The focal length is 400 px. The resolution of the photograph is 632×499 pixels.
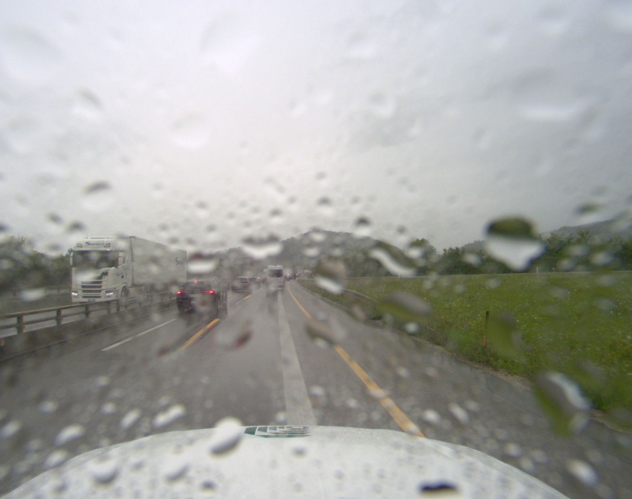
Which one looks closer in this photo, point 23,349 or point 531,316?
point 23,349

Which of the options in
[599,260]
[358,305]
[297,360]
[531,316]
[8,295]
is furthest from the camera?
[599,260]

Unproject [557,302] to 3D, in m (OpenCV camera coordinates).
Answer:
(9.41, 2.11, 16.85)

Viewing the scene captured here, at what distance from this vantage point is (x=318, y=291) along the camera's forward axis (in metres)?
35.4

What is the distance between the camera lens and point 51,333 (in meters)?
8.61

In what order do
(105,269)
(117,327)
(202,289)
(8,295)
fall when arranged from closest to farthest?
(8,295)
(117,327)
(202,289)
(105,269)

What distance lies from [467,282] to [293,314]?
21.5 m

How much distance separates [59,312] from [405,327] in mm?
9075

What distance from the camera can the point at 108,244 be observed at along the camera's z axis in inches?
844

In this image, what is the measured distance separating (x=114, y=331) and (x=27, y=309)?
4538 mm

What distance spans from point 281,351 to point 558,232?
57695mm

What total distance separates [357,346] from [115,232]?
60.8 feet

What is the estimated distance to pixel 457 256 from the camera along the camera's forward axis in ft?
213

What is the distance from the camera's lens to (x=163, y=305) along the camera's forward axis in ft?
58.6

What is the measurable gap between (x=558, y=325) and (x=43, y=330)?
1349 cm

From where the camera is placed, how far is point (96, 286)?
21147mm

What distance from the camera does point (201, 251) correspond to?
15873 millimetres

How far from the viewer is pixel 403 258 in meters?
78.6

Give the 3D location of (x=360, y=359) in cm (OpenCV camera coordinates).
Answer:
(77, 195, 718)

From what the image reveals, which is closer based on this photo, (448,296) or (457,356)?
(457,356)

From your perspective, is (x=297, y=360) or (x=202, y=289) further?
(x=202, y=289)

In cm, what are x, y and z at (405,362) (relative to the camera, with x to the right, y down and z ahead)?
(148, 190, 690)

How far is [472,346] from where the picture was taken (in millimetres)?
8014
